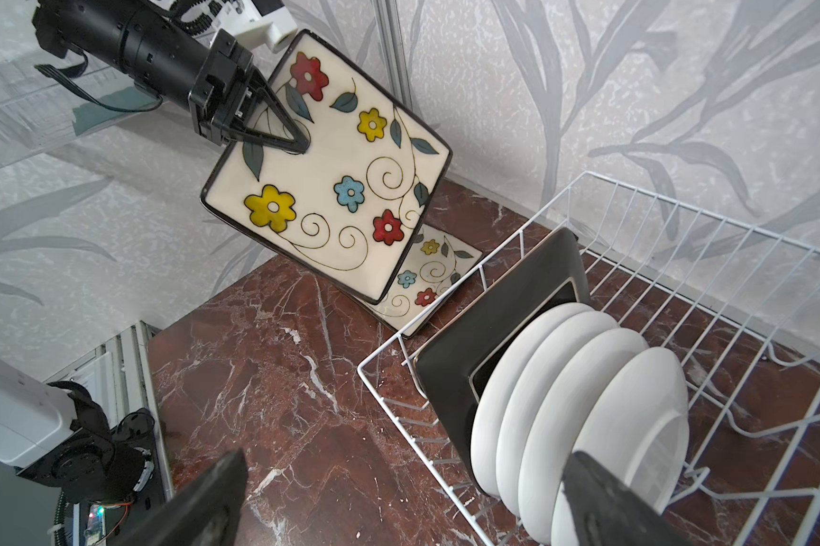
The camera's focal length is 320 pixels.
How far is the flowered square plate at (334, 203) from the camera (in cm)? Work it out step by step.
Physical span ≈ 21.5 cm
Opposite edges: (285, 254), (385, 91)
Apparent span = √((385 − 285)² + (254 − 91)²) = 191 px
Depth = focal length × physical span / apparent span = 320 × 21.5 / 191 = 36.0 cm
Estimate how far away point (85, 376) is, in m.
0.60
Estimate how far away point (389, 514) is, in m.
0.37
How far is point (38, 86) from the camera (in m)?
0.41
